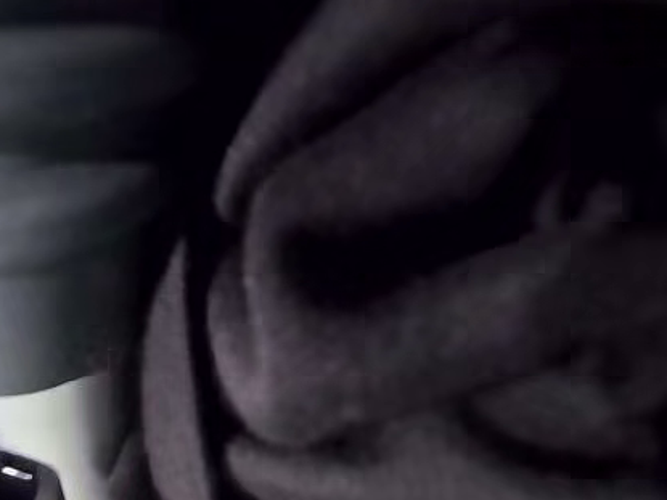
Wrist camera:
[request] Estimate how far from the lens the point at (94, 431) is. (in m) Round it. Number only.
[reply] 0.07
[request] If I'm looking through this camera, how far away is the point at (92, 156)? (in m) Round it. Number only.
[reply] 0.06
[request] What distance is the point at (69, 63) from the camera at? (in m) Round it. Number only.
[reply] 0.05
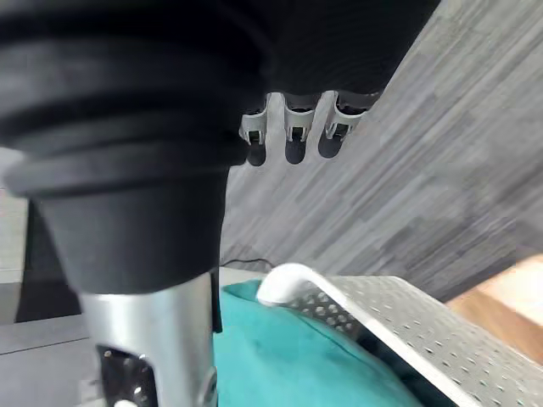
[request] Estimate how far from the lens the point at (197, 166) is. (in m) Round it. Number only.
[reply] 0.08
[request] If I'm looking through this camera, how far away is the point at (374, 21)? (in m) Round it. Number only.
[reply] 0.08
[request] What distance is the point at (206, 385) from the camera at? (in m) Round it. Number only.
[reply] 0.10
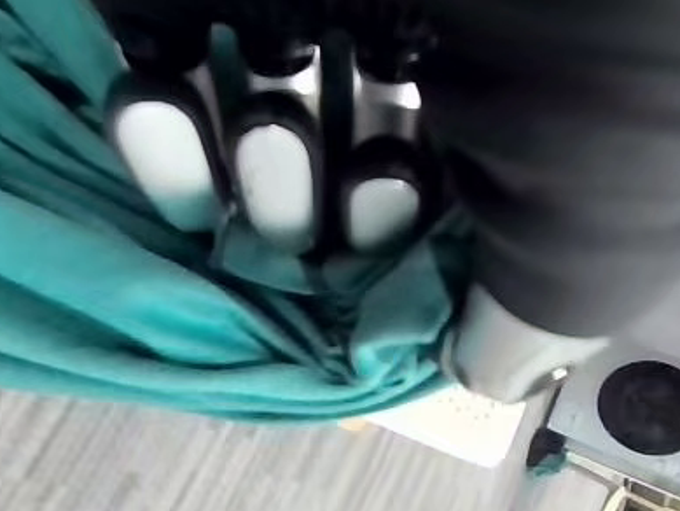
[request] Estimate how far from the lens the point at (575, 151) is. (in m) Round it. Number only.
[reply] 0.06
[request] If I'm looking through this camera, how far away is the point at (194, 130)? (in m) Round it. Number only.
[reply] 0.09
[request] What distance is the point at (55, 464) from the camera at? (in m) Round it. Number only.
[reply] 0.80
